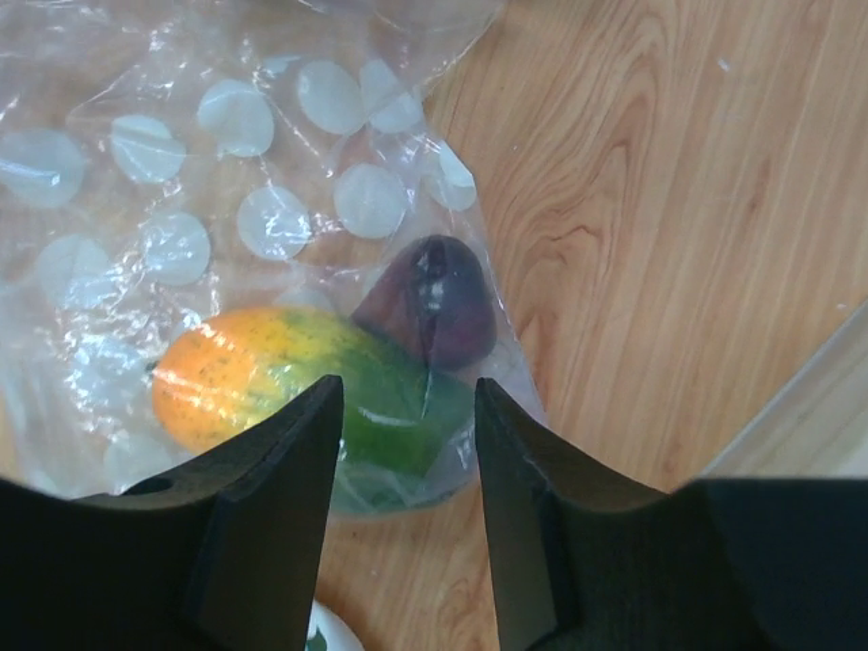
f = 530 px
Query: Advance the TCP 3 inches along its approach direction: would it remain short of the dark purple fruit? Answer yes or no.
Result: no
